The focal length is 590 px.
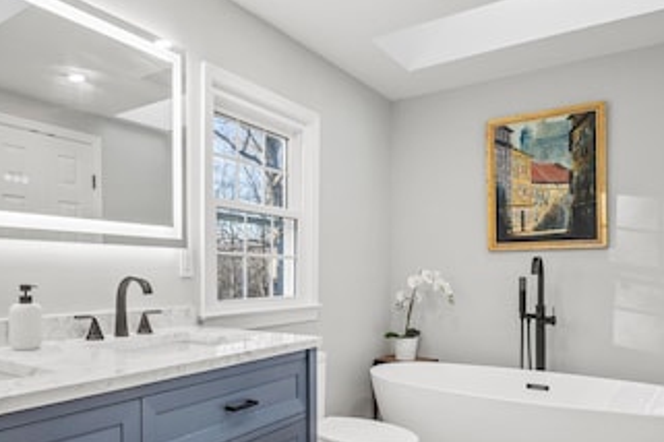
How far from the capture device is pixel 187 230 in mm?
2352

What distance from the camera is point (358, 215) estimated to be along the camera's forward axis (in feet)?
12.9

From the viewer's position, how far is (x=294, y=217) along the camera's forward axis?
3.29 metres

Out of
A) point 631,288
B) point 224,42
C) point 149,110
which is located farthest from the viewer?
point 631,288

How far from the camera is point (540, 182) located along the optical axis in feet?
13.2

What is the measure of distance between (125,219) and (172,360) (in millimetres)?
827

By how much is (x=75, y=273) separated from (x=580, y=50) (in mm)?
3159

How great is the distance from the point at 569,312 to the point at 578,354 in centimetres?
25

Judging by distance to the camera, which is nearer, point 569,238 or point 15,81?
point 15,81

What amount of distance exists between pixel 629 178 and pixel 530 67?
2.87 feet

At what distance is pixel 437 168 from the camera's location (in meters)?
4.31

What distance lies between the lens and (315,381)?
2.01m

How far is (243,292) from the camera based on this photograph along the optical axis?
2.94 metres

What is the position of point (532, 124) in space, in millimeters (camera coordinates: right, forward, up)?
(1168, 4066, 557)

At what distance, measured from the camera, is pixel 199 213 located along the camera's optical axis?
2.42 meters

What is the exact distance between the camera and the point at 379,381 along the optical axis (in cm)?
331

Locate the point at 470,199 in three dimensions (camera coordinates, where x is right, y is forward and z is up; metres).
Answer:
(0.85, 4.19, 0.11)

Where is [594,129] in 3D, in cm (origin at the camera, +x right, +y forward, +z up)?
(145, 390, 50)

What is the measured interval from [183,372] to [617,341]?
305 centimetres

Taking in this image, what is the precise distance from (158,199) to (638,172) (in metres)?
2.82

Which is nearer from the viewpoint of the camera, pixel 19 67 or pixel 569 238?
pixel 19 67

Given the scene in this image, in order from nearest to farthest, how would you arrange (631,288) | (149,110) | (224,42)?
(149,110)
(224,42)
(631,288)

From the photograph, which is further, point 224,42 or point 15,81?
point 224,42
